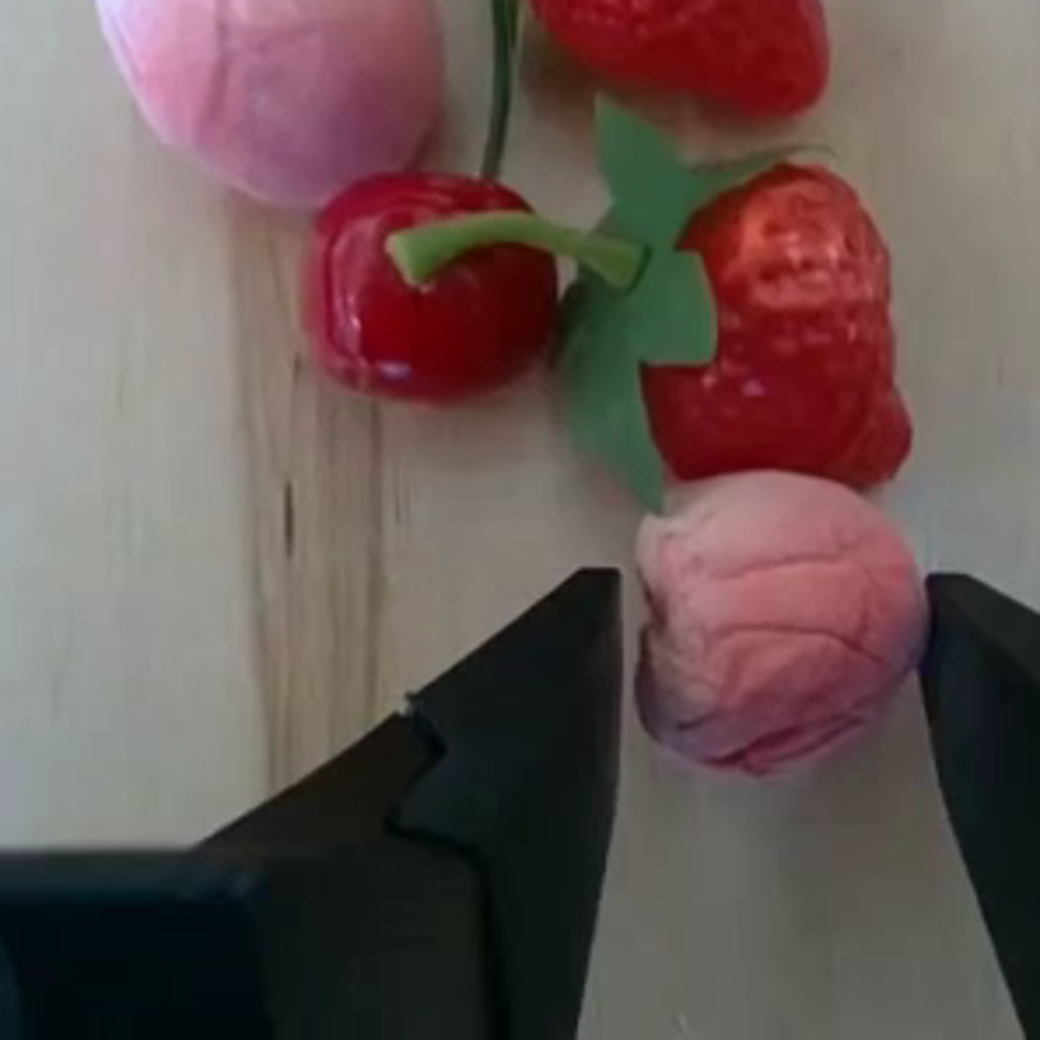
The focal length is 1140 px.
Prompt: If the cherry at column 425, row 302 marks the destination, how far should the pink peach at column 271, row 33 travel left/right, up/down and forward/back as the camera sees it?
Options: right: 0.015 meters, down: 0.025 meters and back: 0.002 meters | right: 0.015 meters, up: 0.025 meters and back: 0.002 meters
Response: right: 0.015 meters, down: 0.025 meters and back: 0.002 meters

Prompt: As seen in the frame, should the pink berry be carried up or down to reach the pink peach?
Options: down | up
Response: up

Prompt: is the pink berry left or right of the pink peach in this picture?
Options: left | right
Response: right

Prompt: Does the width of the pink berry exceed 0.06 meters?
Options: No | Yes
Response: No

